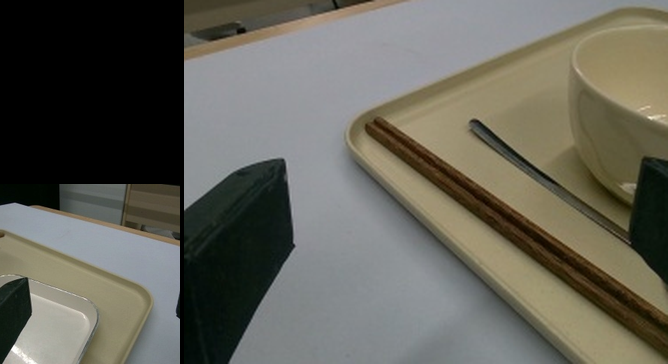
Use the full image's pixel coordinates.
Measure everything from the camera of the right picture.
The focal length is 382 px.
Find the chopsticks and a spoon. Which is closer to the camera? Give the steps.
Chopsticks: at (503, 225), depth ~ 17.9 cm
Spoon: at (546, 181), depth ~ 21.0 cm
Compare the depths: 17.9 < 21.0
Answer: chopsticks
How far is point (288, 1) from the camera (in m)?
1.400
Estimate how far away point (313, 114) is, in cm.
27.7
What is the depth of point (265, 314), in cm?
15.5
